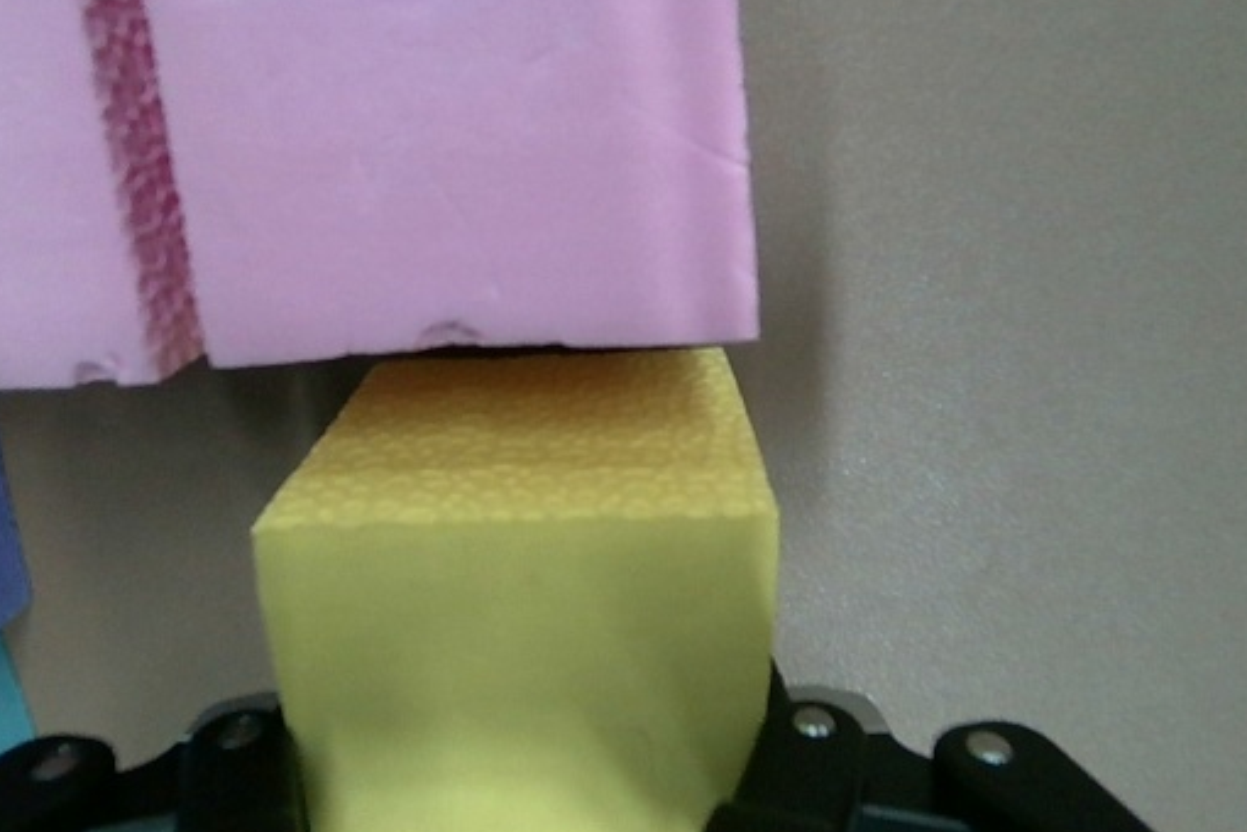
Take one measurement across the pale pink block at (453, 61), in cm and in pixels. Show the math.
True size ≈ 5.9 cm
Edge pixels: (165, 82), (736, 42)
Size in pixels = sqrt((736 - 165)^2 + (82 - 42)^2) = 572 px
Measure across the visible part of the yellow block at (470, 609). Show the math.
True size ≈ 5.6 cm
Edge pixels: (265, 609), (771, 609)
Size in pixels = 771 - 265 = 506 px
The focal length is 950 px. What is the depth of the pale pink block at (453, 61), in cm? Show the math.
Distance from the camera = focal length * true size / size in pixels = 950 * 5.9 / 572 = 9.8 cm
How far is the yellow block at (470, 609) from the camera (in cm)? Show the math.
Distance from the camera = focal length * true size / size in pixels = 950 * 5.6 / 506 = 10.5 cm
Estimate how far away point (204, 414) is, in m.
0.17
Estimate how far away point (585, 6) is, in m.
0.09
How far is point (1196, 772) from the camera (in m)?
0.18
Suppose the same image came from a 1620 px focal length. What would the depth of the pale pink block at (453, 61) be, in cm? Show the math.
Distance from the camera = focal length * true size / size in pixels = 1620 * 5.9 / 572 = 16.7 cm
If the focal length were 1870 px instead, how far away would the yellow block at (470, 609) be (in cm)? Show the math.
Distance from the camera = focal length * true size / size in pixels = 1870 * 5.6 / 506 = 20.7 cm
